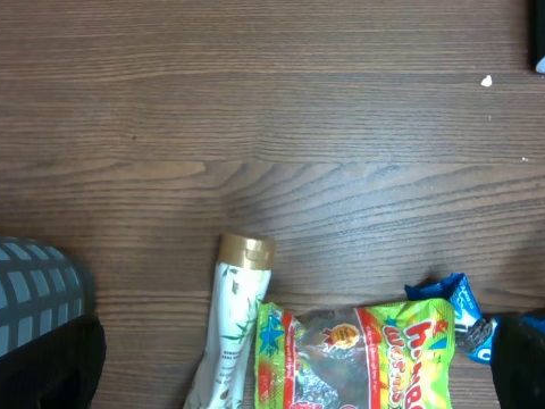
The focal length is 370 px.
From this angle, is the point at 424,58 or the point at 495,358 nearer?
the point at 495,358

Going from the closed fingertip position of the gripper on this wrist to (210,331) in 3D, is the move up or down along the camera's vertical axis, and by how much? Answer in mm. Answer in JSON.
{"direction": "down", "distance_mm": 74}

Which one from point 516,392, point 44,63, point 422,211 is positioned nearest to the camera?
point 516,392

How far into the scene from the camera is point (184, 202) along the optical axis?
0.358m

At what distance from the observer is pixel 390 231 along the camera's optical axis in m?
0.347

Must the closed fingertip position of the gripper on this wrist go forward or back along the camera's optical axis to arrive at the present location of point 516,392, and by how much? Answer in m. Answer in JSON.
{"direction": "back", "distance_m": 0.018}

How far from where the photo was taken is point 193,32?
36.9 centimetres

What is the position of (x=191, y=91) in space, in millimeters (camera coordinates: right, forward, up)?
(-79, 365, 110)

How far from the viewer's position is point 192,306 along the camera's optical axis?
1.152ft

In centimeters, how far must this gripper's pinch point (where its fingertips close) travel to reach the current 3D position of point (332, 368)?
24.1

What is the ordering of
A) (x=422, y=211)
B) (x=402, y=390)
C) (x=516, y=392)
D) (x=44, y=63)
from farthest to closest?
1. (x=44, y=63)
2. (x=422, y=211)
3. (x=402, y=390)
4. (x=516, y=392)

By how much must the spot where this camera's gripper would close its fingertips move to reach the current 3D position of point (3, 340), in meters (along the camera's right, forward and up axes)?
(-0.159, 0.125, -0.044)

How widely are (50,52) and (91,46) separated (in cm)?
4.1

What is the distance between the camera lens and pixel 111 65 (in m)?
0.371

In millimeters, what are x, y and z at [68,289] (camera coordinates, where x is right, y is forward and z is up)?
(-157, 291, -65)

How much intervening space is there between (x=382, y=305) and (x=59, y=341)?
30.7 cm

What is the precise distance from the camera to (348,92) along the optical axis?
0.358 meters

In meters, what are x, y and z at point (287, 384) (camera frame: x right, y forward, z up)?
(0.013, 0.315, -0.155)

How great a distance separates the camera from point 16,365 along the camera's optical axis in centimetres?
7.4

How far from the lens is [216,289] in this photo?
31.3 centimetres

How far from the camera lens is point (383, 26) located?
1.182ft

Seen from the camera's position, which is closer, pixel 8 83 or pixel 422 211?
pixel 422 211

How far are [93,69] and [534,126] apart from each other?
43.8 centimetres

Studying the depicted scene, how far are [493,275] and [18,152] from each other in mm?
473

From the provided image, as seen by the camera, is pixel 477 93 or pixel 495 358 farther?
pixel 477 93

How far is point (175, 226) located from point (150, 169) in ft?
0.197

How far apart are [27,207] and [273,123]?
0.249 meters
